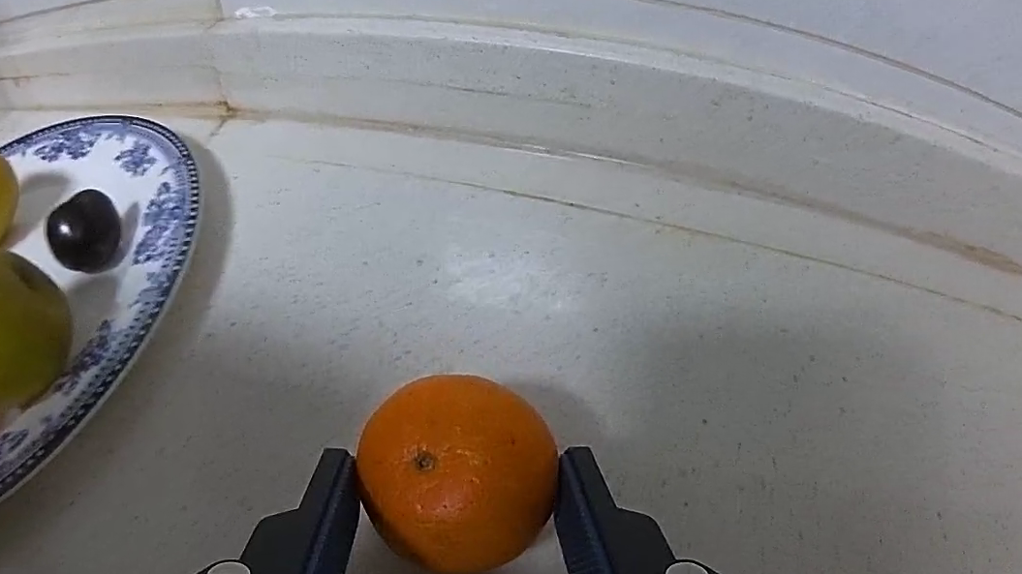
[request] In the picture, if the green fruit at <2, 320> slid a little to the left, would the sideways gap between the green fruit at <2, 320> and the orange at <454, 460> widen?
[reply] Yes.
[request] Were the photo printed and hung upside down on a wall, which of the orange at <454, 460> or the green fruit at <2, 320> would be seen nearer the ceiling?
[reply] The orange.
[request] If a loop walks image rows from top to bottom, which of the green fruit at <2, 320> or the orange at <454, 460> does it hit first?
[reply] The green fruit.
